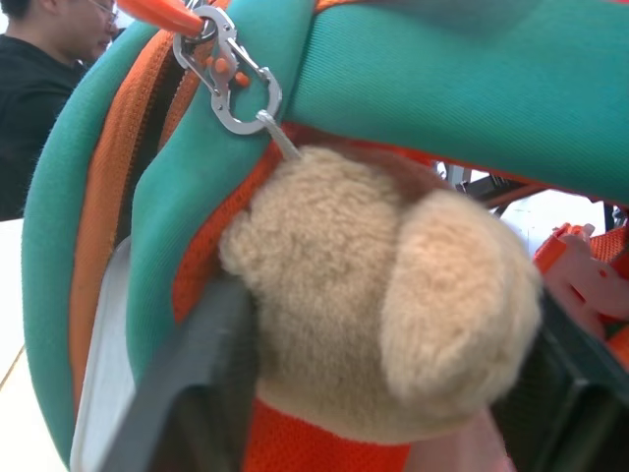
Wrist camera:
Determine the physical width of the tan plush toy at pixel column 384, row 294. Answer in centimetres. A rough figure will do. It's about 6 cm across.
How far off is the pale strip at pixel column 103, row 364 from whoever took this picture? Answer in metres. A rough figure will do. About 0.10 m from the camera.
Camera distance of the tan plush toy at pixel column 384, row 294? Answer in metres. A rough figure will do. I'd estimate 0.07 m.
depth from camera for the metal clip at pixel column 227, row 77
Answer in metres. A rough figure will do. Estimated at 0.08 m.
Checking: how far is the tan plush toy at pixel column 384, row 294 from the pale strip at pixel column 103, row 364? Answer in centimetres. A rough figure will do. Looks like 8 cm.
